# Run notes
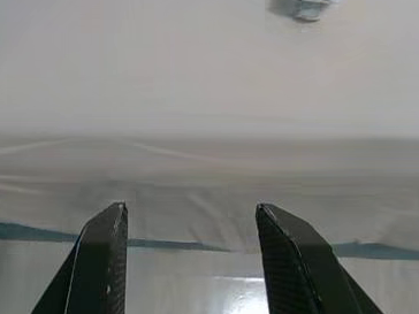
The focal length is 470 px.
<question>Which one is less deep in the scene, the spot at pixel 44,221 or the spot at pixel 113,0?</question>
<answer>spot at pixel 113,0</answer>
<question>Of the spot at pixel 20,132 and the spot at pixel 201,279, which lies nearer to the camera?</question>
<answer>spot at pixel 20,132</answer>
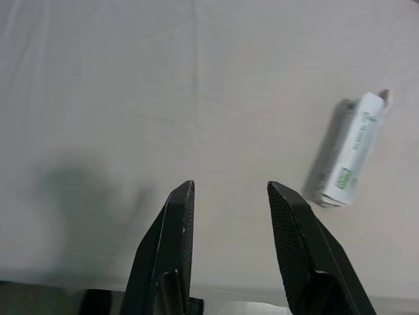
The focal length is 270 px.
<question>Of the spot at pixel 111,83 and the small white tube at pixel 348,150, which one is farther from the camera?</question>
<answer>spot at pixel 111,83</answer>
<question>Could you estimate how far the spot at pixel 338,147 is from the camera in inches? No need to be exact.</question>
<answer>12</answer>
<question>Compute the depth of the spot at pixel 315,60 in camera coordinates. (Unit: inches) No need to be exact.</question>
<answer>15</answer>
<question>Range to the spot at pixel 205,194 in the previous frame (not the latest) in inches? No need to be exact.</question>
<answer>15</answer>
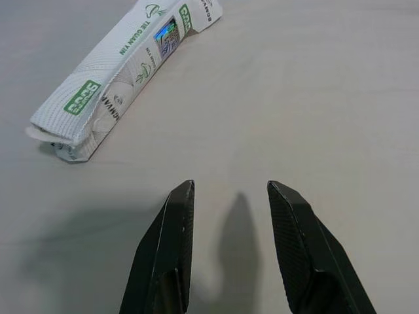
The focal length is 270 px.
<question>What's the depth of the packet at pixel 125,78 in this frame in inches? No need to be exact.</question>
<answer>6</answer>
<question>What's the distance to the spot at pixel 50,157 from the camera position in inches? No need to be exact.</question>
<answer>7</answer>
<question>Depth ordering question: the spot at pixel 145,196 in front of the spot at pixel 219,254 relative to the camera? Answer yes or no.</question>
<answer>no</answer>
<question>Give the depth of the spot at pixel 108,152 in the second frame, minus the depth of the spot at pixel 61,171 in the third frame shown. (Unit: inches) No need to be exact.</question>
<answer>7</answer>
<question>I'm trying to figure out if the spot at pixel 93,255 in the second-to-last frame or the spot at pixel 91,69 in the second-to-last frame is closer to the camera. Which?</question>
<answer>spot at pixel 93,255 in the second-to-last frame</answer>
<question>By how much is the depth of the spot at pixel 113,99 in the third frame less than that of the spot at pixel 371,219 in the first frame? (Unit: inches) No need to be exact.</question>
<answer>10</answer>
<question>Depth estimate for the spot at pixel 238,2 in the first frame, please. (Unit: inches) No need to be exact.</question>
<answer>15</answer>
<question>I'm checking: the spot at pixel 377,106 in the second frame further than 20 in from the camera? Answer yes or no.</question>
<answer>no</answer>
